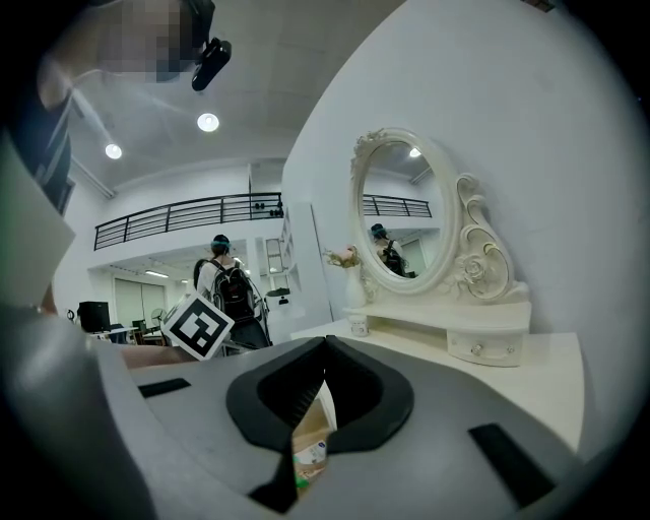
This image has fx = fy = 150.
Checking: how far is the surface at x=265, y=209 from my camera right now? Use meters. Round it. 3.69 meters
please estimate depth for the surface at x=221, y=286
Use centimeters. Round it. 111 centimeters
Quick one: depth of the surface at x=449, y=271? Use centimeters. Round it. 36 centimeters
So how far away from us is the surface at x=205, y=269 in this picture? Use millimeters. 1121 millimeters
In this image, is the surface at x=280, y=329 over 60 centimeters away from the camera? yes
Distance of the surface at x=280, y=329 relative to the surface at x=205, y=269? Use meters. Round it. 0.83 meters
